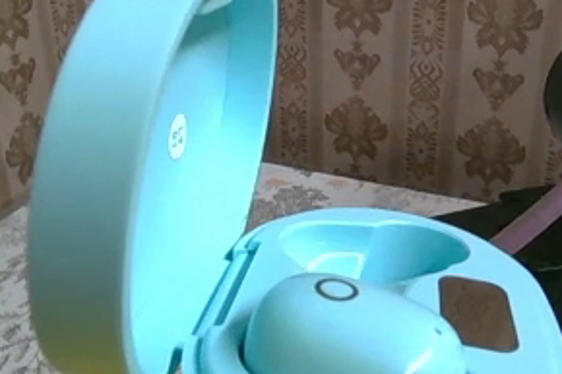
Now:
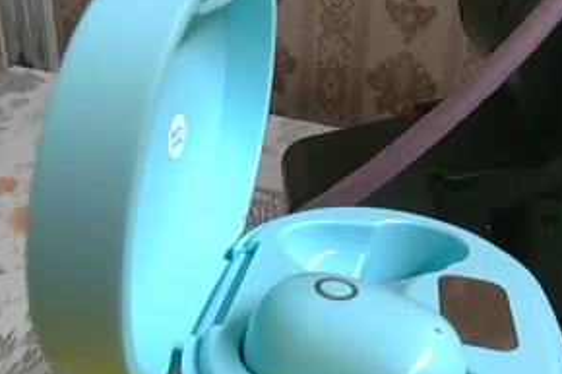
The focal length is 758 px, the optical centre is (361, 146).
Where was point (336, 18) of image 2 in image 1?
[425, 87]
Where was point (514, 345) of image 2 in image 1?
on the gripper
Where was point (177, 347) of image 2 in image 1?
on the gripper
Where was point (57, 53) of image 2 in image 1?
hidden
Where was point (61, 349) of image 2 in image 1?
on the gripper
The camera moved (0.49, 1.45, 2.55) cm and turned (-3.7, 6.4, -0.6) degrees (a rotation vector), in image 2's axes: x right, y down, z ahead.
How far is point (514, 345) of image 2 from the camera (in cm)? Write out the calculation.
Same point in image 1: it moves with the camera, so can't triangulate
Depth by eye ≈ 7.7 cm
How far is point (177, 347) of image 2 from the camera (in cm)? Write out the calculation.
Same point in image 1: it moves with the camera, so can't triangulate
Depth by eye ≈ 7.5 cm
